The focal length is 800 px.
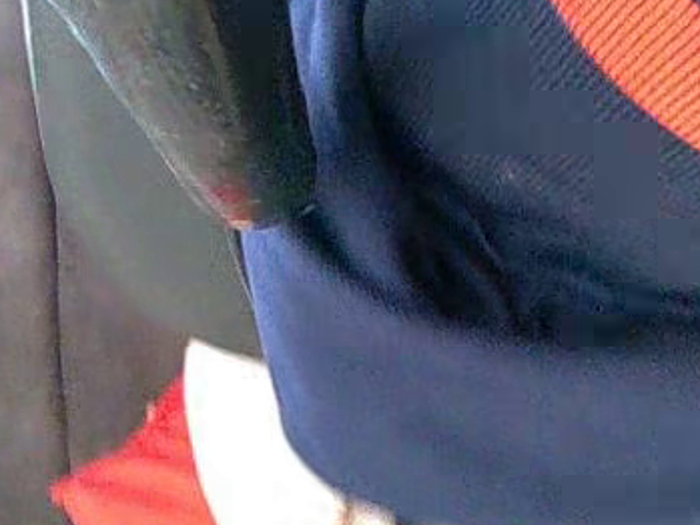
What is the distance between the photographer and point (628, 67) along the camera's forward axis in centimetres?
6.9

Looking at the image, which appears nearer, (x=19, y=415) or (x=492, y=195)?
(x=492, y=195)

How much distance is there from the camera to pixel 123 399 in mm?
933

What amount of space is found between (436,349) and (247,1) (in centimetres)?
5.7

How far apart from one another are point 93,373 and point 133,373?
0.042 m

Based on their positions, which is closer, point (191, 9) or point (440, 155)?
point (191, 9)

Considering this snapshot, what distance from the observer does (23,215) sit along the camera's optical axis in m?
0.879

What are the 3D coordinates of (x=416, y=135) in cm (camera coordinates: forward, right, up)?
(9.7, 0.8, 1.6)

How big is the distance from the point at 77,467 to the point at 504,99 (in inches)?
37.72

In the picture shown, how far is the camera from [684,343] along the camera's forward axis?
3.85 inches

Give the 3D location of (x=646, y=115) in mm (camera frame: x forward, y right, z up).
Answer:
(73, 28, 14)

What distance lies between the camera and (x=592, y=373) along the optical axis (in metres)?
0.101

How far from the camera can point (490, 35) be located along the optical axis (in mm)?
79

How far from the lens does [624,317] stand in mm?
102

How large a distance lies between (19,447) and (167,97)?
97.9cm

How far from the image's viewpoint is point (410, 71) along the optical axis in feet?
0.299

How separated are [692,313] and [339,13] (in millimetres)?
58

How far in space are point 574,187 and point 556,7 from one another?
0.075 feet

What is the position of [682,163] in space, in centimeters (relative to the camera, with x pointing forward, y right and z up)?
(7.8, 3.4, 1.0)

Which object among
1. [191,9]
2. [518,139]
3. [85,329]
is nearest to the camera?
[191,9]

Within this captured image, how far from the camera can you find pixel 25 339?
913 millimetres

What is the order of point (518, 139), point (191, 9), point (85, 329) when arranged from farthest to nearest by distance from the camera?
point (85, 329) > point (518, 139) > point (191, 9)

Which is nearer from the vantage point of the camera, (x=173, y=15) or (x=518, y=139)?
(x=173, y=15)
